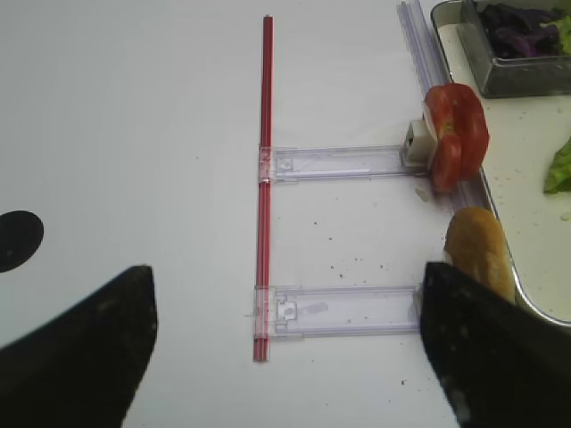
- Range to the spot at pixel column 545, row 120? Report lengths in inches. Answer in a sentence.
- The spot at pixel column 545, row 120 is at a depth of 16.4 inches.
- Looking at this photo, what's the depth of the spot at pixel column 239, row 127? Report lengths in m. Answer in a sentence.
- The depth of the spot at pixel column 239, row 127 is 0.439 metres.
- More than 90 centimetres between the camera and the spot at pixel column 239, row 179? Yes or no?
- No
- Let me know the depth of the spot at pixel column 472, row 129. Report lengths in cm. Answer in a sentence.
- Measured from the camera, the spot at pixel column 472, row 129 is 33.9 centimetres away.
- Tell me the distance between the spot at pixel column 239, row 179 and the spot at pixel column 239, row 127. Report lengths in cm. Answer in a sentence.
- From the spot at pixel column 239, row 179 to the spot at pixel column 239, row 127 it is 6.4 centimetres.
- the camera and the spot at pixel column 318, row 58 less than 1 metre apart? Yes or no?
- Yes
